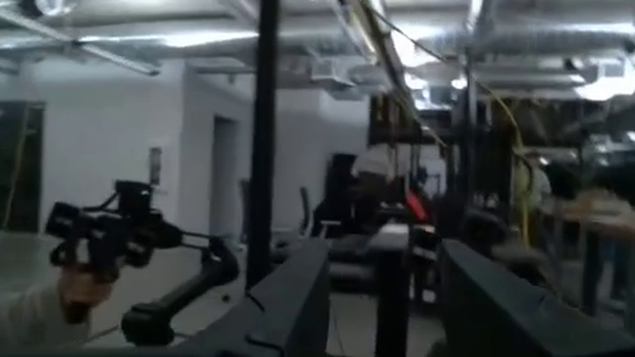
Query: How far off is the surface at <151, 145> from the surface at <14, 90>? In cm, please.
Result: 163cm
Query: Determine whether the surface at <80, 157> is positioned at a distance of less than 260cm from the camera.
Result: no
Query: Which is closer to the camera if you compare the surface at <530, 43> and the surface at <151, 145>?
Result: the surface at <530, 43>
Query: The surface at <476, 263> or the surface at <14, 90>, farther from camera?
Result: the surface at <14, 90>
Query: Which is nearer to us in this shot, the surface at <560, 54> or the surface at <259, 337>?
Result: the surface at <259, 337>
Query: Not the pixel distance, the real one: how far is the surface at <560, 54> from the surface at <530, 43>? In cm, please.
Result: 37cm
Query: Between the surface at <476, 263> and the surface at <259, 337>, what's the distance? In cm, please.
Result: 5cm
